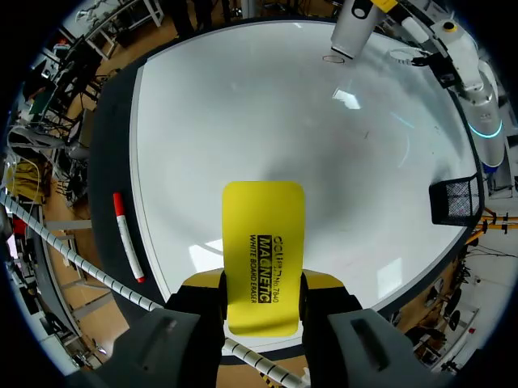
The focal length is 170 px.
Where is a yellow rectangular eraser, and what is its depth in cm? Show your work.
Position in the image: (264, 234)
Opposite edges: (223, 259), (303, 259)
Apparent span = 303 - 223 = 80 px
Physical span ≈ 4.7 cm
Distance from the camera = focal length * physical span / apparent span = 170 * 4.7 / 80 = 10.0 cm
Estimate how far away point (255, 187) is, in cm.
9.7
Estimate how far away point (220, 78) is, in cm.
20.6
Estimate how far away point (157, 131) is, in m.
0.20
